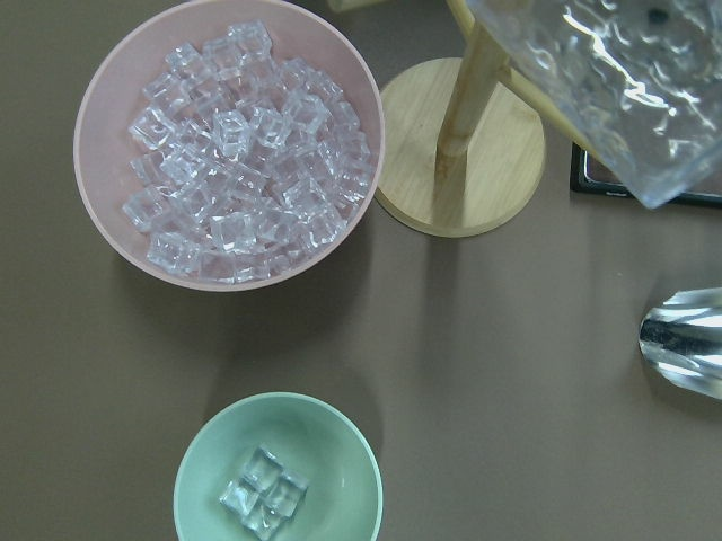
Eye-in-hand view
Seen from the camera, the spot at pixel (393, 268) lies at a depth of 16.4 inches.
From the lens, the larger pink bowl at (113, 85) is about 13.8 inches away.
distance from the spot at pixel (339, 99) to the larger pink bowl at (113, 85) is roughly 6.0 inches
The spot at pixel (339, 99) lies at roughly 14.8 inches from the camera.
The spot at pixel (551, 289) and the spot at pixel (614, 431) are 4.6 inches apart.
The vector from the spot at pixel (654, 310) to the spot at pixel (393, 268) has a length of 8.0 inches.
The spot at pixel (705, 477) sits 15.4 inches from the camera.
